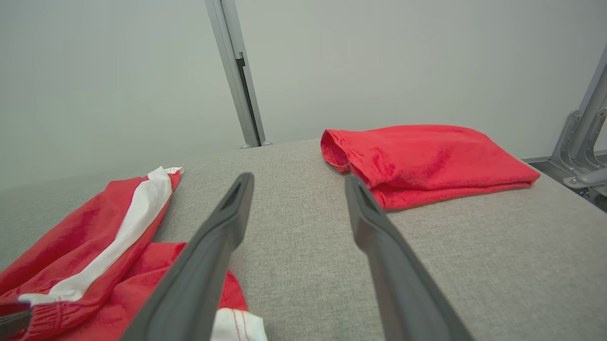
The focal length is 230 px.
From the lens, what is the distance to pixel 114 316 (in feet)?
0.55

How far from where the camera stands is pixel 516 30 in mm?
591

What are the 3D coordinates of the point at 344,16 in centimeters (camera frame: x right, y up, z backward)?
(10.4, 37.2, -57.1)

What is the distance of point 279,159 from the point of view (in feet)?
1.21

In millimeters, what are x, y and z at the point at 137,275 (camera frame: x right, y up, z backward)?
(-132, -86, -184)

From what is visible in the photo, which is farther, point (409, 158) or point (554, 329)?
point (409, 158)

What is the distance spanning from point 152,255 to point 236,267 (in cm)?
7.5

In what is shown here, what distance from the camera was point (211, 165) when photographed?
38.5cm

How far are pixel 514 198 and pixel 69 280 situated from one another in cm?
40.9

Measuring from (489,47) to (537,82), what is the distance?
0.21 meters

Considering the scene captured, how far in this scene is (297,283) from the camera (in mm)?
184

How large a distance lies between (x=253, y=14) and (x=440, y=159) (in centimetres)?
54.5

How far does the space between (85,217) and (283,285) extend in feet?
0.68

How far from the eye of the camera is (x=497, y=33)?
59.5cm

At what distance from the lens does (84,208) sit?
0.740ft

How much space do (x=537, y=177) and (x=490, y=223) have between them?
9.8cm

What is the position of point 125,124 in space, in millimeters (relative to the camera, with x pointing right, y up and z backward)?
(-531, 130, -693)

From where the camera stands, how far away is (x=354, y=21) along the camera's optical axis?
1.892ft

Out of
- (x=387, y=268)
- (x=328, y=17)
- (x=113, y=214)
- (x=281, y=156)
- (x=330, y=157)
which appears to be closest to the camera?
(x=387, y=268)

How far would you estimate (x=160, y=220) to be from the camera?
24.5cm

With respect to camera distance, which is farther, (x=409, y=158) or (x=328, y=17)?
(x=328, y=17)

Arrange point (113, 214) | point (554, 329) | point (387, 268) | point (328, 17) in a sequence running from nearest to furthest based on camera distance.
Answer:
point (387, 268) < point (554, 329) < point (113, 214) < point (328, 17)

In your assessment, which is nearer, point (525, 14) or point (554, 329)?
point (554, 329)
